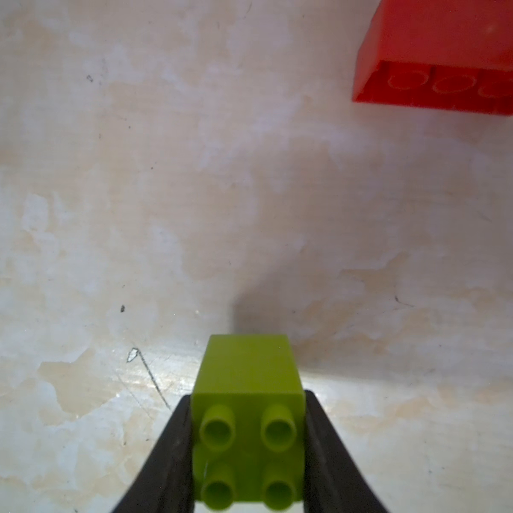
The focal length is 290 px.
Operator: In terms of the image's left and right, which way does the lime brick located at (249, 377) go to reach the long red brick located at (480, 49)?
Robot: right
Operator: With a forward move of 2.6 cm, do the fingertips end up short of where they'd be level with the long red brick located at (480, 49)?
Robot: yes
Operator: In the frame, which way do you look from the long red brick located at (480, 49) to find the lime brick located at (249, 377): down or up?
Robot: down
